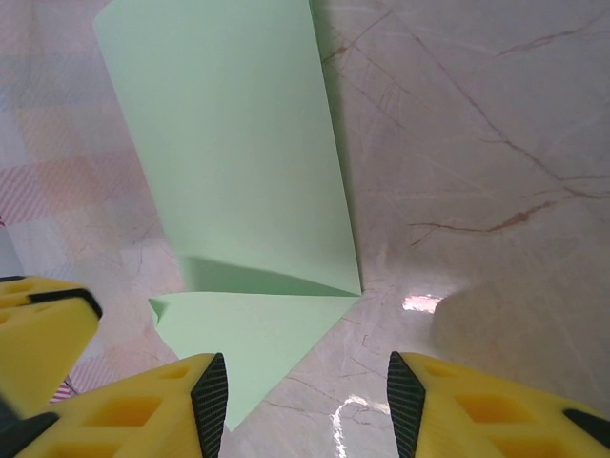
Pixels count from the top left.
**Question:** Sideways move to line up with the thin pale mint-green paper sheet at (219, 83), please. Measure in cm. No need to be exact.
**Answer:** left 3 centimeters

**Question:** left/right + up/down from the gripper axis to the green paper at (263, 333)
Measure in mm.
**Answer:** left 17 millimeters; down 32 millimeters

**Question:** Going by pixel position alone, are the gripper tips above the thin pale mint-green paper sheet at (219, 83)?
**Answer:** no

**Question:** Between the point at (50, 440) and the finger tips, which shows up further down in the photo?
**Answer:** the point at (50, 440)

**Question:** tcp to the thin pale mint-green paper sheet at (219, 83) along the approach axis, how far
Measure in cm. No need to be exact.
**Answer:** 6 centimeters

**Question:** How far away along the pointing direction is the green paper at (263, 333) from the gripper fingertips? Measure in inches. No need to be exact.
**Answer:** 2 inches

